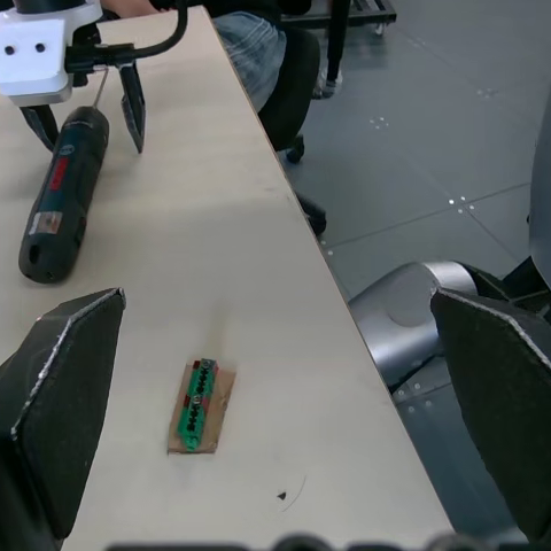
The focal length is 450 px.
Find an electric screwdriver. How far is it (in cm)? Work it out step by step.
Pixel: (56, 220)
Endpoints: (48, 169), (94, 183)
Size in pixels = sqrt((94 - 48)^2 + (183 - 169)^2) = 48 px
Physical size ≈ 3.4 cm
Distance = focal length * physical size / size in pixels = 450 * 3.4 / 48 = 31.9 cm
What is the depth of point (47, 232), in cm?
29.6
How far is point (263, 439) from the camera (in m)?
0.23
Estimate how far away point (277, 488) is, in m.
0.22
